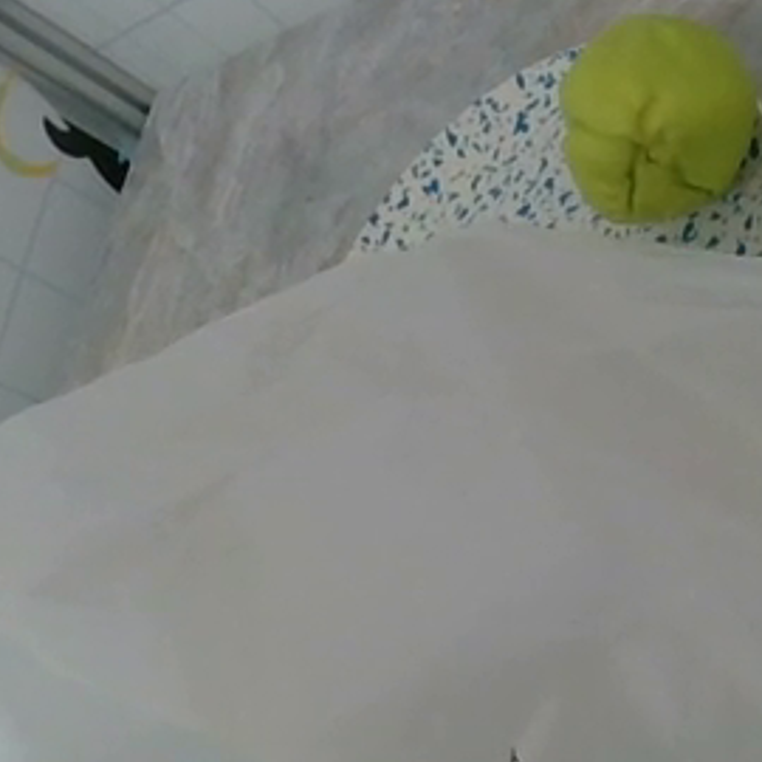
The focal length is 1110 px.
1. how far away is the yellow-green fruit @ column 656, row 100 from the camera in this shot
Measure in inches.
Around 13.6 inches.
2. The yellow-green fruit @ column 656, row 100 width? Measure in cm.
That'd be about 6.1 centimeters.
